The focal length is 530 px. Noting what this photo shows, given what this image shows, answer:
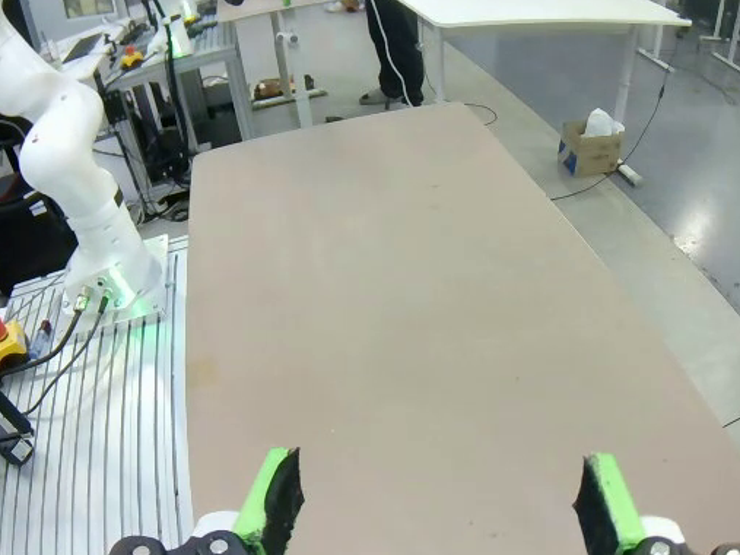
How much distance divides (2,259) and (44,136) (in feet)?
6.009

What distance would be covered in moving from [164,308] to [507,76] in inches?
127.68

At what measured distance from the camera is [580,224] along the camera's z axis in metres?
2.172

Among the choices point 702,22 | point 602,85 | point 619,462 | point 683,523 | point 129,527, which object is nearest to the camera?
point 683,523

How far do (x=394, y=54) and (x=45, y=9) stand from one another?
408.5cm

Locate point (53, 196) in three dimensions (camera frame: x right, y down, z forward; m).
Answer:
(-0.541, -0.142, 0.777)

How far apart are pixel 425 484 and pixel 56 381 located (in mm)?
717

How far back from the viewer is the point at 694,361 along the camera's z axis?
156.3 centimetres

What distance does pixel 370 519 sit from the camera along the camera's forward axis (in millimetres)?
484

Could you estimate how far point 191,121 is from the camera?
251.4 centimetres

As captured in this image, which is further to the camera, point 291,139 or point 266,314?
point 291,139

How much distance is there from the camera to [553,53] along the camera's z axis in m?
3.814

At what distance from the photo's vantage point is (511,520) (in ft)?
1.521

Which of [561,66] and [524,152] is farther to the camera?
[561,66]

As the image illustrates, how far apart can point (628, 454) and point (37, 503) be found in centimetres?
83.9

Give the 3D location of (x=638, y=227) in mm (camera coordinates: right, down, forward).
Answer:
(1190, -235, 2118)

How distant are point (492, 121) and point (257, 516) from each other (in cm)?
310.3

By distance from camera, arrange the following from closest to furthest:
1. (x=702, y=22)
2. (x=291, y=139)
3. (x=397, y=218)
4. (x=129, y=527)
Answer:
1. (x=129, y=527)
2. (x=397, y=218)
3. (x=291, y=139)
4. (x=702, y=22)

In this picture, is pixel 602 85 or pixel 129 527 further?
pixel 602 85

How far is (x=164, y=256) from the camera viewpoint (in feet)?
3.399

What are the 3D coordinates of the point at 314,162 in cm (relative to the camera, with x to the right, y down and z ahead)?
(-10.8, -22.1, 99.3)

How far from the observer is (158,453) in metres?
0.718

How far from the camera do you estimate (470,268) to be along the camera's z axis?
0.733 meters
